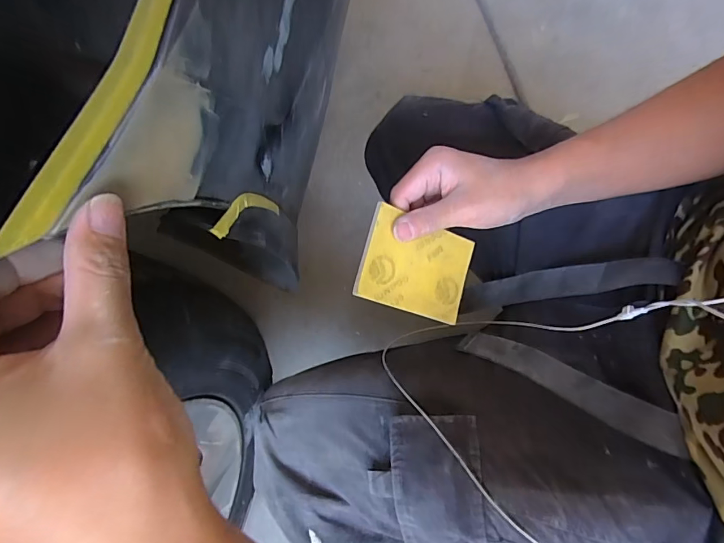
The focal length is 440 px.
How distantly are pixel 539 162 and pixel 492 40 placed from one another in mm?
835

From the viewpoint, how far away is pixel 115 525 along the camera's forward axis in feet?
0.426

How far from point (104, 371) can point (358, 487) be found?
0.975 ft

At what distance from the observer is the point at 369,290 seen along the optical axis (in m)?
0.346

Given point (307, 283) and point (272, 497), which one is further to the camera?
point (307, 283)

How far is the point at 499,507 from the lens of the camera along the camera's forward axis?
35.1 centimetres

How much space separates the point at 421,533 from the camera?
36.9 centimetres

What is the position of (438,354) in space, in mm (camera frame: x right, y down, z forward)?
(77, 84, 450)

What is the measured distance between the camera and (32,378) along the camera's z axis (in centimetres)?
13.5

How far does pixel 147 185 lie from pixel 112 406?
111 millimetres

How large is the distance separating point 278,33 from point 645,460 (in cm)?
44.2

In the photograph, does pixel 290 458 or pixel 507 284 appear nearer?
pixel 290 458

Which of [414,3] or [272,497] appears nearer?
[272,497]

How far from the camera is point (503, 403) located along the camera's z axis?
1.270 feet

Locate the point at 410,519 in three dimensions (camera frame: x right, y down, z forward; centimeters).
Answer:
(4.0, 20.3, 36.3)

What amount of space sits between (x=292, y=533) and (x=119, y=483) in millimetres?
313

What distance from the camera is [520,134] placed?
50.5cm

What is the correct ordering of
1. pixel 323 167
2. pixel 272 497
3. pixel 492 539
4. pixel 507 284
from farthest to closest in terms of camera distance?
1. pixel 323 167
2. pixel 507 284
3. pixel 272 497
4. pixel 492 539

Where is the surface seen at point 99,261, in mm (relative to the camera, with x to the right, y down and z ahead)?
(-95, -4, 161)

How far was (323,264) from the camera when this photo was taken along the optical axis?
816mm

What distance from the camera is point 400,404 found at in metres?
0.396

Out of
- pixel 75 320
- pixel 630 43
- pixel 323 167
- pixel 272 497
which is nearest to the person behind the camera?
pixel 75 320

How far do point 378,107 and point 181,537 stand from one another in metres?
0.950
